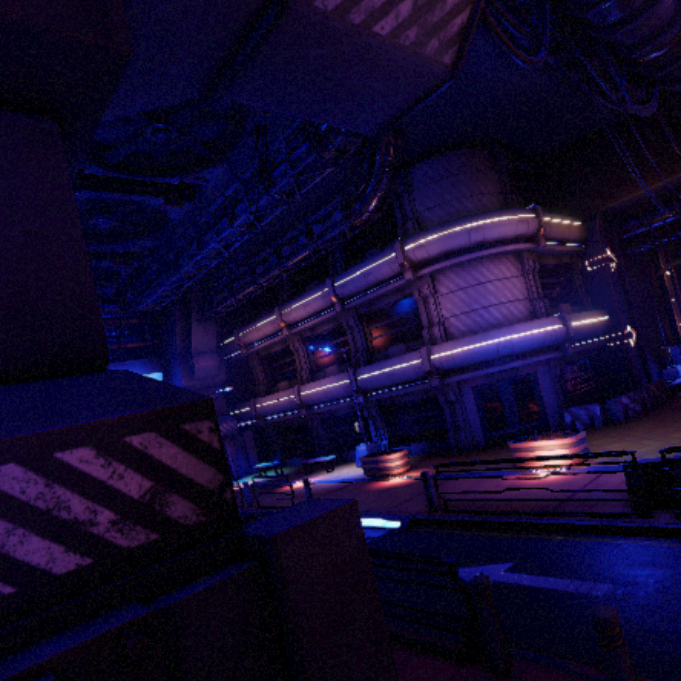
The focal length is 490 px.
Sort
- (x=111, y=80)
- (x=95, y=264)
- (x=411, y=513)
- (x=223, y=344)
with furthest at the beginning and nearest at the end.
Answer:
1. (x=223, y=344)
2. (x=95, y=264)
3. (x=411, y=513)
4. (x=111, y=80)

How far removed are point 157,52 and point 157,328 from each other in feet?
94.2

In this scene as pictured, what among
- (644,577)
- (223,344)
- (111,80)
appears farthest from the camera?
(223,344)

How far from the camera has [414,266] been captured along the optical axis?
20997mm

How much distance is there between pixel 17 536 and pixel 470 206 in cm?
2033

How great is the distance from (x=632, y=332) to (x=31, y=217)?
25.9 m

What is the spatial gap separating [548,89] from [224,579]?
67.1 ft

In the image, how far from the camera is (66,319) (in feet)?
11.5

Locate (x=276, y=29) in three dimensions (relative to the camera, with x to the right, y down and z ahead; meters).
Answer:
(-0.65, -3.28, 5.52)

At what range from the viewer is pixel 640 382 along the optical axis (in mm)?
23242

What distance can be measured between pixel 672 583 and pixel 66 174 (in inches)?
335

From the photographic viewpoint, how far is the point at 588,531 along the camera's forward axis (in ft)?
29.0

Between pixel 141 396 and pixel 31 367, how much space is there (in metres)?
0.70

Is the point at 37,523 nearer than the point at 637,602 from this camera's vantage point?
Yes

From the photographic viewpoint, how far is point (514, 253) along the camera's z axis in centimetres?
2068

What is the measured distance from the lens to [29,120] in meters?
3.72

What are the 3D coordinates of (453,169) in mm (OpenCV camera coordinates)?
(4781, -7074, 20772)

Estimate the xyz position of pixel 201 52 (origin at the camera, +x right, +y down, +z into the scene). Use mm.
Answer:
(-1470, -3073, 5631)

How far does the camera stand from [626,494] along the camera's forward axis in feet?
32.6

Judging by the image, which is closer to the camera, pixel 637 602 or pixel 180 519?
pixel 180 519

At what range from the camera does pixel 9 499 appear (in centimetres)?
273

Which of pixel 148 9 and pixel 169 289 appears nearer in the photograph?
pixel 148 9

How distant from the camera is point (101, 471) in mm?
3032
